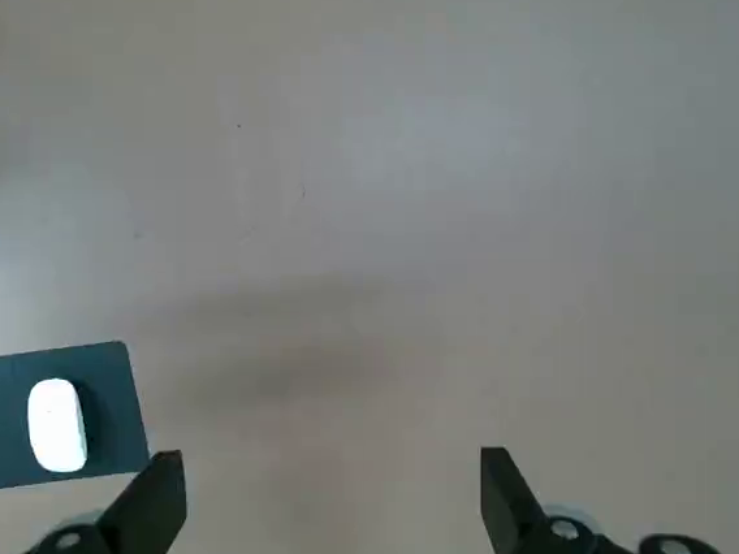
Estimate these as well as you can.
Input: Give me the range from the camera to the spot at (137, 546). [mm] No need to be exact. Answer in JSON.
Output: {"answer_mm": 107}
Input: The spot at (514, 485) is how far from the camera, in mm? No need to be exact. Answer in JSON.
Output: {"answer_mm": 115}
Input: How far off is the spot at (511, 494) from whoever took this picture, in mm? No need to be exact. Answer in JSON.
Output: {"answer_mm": 111}
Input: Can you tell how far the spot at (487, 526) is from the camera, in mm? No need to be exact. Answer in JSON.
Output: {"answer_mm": 127}
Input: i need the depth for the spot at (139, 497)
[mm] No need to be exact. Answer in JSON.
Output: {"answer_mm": 112}
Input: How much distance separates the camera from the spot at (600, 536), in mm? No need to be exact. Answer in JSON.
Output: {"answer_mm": 102}
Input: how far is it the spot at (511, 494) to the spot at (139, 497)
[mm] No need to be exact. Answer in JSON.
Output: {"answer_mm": 83}
